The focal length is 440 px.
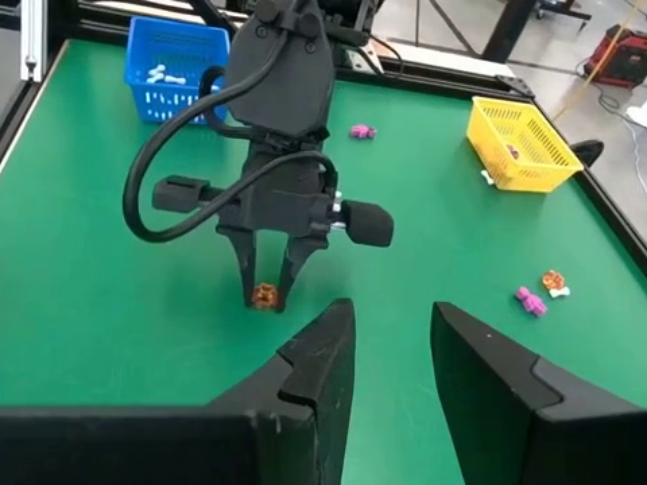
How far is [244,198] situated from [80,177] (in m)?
0.23

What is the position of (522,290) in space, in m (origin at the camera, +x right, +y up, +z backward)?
(0.211, -0.051, -0.447)

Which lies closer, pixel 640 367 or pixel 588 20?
pixel 640 367

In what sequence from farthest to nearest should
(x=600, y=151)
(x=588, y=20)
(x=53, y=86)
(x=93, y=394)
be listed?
1. (x=588, y=20)
2. (x=600, y=151)
3. (x=53, y=86)
4. (x=93, y=394)

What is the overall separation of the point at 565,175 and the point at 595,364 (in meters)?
0.26

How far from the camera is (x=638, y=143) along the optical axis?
2861 millimetres

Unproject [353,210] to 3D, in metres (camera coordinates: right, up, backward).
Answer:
(0.025, 0.026, -0.355)

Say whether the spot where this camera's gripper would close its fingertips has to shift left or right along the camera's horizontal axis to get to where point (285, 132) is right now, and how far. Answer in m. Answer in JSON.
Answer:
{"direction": "left", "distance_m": 0.041}

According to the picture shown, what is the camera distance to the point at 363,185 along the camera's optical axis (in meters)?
0.52

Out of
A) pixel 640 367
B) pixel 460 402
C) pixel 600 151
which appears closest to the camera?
pixel 460 402

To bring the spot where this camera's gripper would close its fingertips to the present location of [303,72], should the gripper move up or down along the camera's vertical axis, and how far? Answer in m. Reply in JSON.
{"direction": "up", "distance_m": 0.120}

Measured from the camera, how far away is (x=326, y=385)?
66mm

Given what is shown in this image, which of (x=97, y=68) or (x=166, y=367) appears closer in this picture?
(x=166, y=367)

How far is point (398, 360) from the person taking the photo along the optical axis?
14.54 inches

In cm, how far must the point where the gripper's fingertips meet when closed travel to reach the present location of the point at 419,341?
29.6

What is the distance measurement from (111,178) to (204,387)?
0.801 ft

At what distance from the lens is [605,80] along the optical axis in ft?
11.30

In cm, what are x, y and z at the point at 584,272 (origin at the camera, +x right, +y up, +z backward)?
(31.5, -3.7, -50.2)

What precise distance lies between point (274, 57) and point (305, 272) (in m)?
0.21

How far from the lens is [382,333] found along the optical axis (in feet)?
1.26

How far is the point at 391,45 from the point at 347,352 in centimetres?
79.3

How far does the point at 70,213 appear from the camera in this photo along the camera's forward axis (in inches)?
16.04

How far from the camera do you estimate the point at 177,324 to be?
0.35 m

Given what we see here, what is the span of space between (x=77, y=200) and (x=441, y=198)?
0.40 m

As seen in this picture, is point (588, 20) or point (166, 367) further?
point (588, 20)

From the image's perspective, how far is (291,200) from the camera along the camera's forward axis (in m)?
0.30

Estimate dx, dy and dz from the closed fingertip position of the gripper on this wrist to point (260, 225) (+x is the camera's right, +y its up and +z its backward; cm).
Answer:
(-6.2, 3.0, -20.3)
